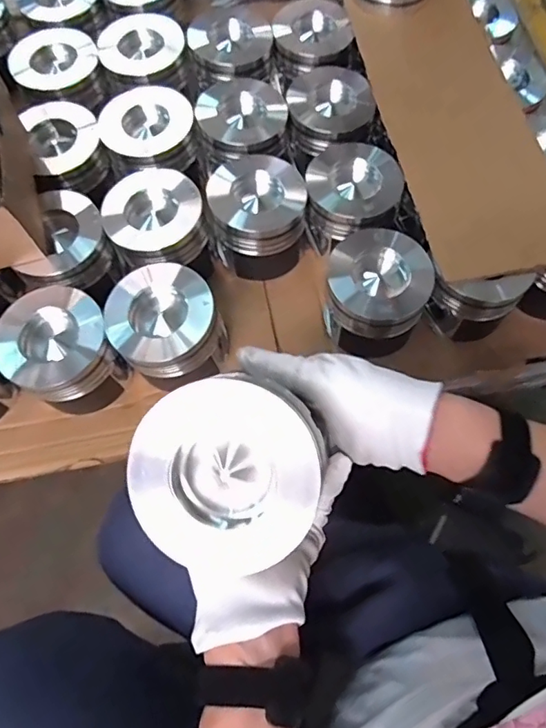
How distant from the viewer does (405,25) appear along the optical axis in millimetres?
663

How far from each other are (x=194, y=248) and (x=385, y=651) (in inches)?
18.25

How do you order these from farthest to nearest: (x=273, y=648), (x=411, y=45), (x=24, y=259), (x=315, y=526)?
1. (x=411, y=45)
2. (x=24, y=259)
3. (x=315, y=526)
4. (x=273, y=648)

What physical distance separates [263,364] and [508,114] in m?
0.477

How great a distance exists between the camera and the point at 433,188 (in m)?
0.565

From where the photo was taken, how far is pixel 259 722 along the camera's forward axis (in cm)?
29.9

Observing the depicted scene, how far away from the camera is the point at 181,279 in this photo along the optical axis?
546 millimetres

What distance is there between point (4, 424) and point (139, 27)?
53.2 cm

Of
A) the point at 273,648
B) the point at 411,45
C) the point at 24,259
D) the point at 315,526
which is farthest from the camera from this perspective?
the point at 411,45

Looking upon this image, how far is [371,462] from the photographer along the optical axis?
36.6 cm

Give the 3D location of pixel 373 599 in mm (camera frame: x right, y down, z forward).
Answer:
(78, 181, 393)

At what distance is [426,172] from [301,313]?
213 millimetres

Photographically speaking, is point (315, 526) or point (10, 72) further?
point (10, 72)

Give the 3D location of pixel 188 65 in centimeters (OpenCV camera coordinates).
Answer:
(-11.2, -40.0, 69.7)

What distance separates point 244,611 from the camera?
1.060ft

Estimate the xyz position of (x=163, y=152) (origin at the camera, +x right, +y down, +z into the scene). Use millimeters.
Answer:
(-137, -267, 658)

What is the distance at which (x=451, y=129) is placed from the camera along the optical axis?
57.5 cm

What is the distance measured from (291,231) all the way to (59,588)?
2.003ft

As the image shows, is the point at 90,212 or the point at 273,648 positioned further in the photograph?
the point at 90,212

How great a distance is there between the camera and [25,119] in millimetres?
637

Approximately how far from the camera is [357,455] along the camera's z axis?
1.200 feet

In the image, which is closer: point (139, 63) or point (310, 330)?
point (310, 330)

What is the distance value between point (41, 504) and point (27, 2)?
0.751 metres
